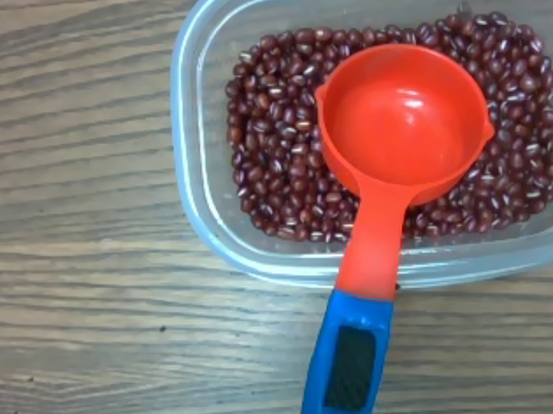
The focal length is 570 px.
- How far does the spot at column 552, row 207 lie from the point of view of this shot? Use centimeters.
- 21.3 centimeters
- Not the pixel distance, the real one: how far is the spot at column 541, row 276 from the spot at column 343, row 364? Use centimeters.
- 12.8 centimeters
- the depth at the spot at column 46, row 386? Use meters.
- 0.295 meters
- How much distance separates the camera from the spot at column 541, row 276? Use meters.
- 0.256 meters
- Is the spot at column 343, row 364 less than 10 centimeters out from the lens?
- No
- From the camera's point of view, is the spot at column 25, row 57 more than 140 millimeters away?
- Yes
